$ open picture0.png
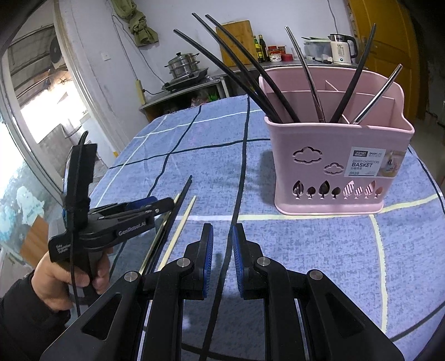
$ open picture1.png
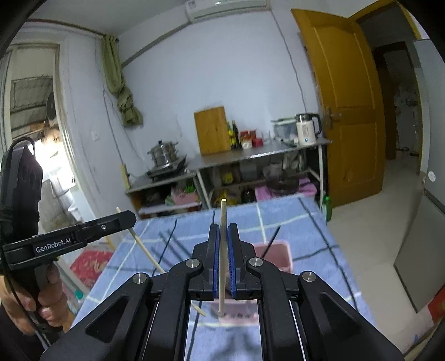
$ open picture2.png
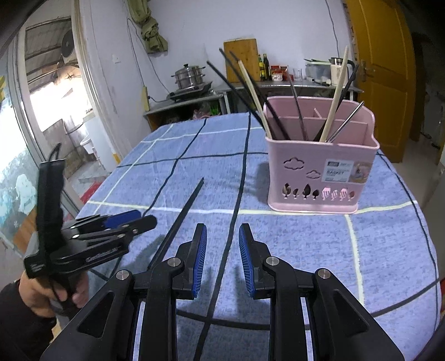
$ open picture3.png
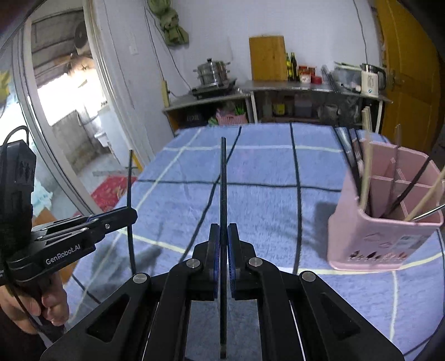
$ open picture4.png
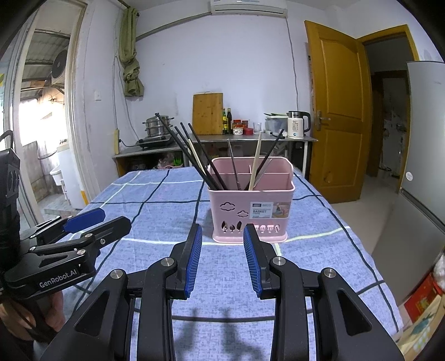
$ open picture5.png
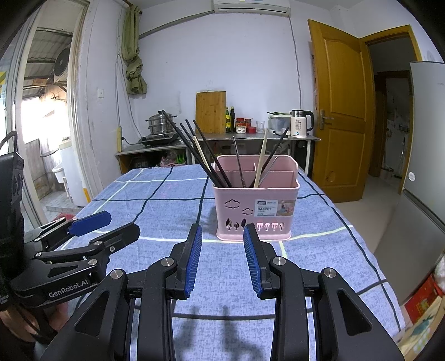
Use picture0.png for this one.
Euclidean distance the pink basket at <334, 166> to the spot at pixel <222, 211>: 14.0 centimeters
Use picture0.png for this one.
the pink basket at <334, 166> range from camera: 12.5 centimeters
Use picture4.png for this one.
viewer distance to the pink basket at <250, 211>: 28.5 centimeters
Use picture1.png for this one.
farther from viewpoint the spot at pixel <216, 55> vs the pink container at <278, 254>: the spot at pixel <216, 55>
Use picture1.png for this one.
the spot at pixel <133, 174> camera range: 156.6 centimeters
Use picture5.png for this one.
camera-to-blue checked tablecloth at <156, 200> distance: 46.7 centimeters
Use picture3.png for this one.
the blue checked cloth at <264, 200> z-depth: 29.5 centimeters
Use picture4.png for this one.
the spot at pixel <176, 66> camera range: 144.9 centimeters
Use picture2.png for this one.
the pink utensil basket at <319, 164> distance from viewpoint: 17.3 centimeters
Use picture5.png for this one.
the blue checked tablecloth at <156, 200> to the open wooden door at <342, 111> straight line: 171.5 centimeters
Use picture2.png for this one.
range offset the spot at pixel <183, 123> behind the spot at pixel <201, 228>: 54.4 centimeters
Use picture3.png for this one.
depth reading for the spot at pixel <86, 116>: 236.5 centimeters
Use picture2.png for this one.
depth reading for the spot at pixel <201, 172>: 35.1 centimeters
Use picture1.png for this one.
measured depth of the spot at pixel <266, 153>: 124.4 centimeters
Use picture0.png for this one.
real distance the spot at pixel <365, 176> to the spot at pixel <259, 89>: 12.6 centimeters
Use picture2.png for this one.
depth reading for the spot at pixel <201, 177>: 33.8 centimeters
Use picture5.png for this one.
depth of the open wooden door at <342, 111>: 121.4 centimeters
